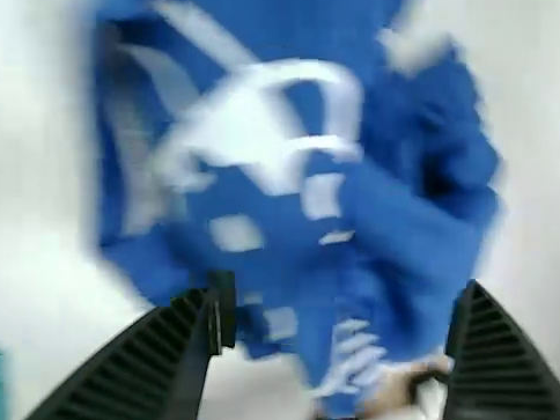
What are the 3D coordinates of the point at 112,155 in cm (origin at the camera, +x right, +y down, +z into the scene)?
(-6.6, -2.1, 20.5)

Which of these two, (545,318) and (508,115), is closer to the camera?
(508,115)

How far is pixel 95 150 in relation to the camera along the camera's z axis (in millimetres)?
204

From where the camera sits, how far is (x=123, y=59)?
18.9 cm

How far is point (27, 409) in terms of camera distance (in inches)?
10.38

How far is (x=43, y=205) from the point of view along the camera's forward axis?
8.49 inches

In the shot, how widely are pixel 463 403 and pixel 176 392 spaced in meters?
0.049

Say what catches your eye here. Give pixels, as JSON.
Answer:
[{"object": "blue shirt", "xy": [286, 145]}]

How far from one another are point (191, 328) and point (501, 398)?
0.060 metres

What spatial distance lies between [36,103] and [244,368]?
0.152 m

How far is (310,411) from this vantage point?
26.7 cm

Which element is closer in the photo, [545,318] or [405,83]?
[405,83]

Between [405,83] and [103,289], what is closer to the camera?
[405,83]

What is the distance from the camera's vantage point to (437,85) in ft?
0.650

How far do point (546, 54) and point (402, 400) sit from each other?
0.173m

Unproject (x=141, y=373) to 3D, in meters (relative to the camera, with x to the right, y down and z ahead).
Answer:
(-0.025, 0.030, 0.094)

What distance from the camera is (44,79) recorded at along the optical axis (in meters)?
0.193

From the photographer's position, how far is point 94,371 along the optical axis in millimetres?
92
